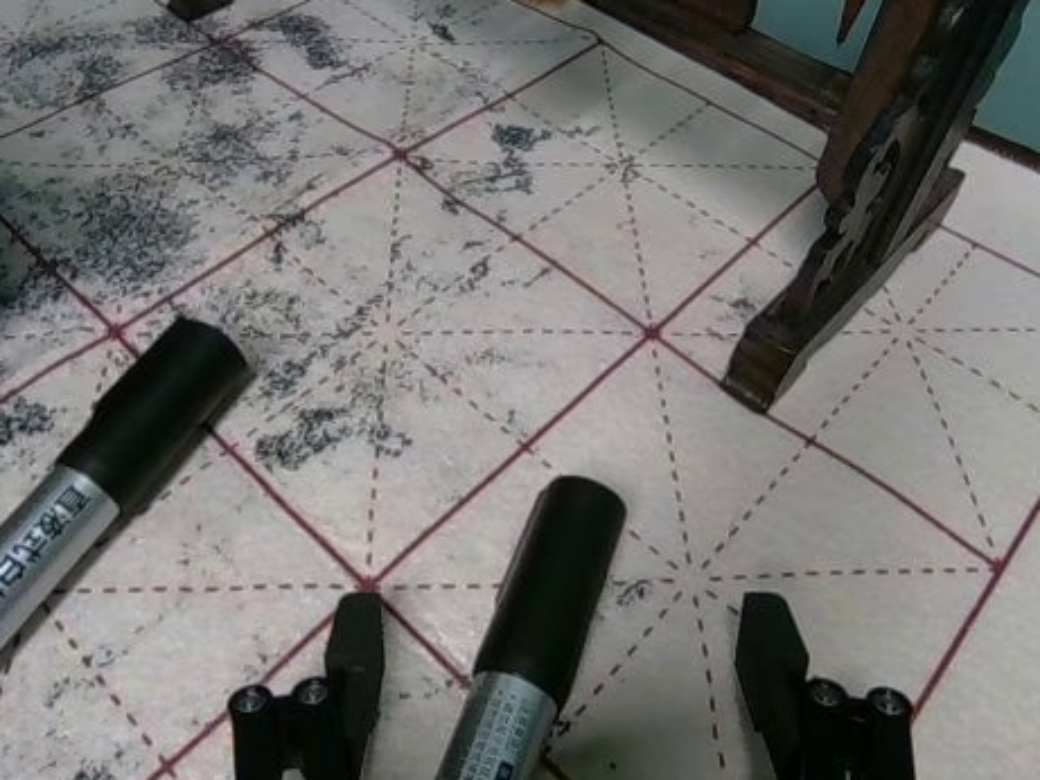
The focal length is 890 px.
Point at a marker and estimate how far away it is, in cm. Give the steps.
Location: (522, 677)
Opposite edges: (484, 642), (574, 673)
Size in the image = √((574 − 484)² + (673 − 642)²) = 95 px
True size ≈ 1.8 cm
Depth = focal length × true size ÷ size in the image = 890 × 1.8 ÷ 95 = 16.9 cm
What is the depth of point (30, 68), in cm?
30.8
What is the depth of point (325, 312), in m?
0.241
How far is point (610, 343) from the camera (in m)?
0.239
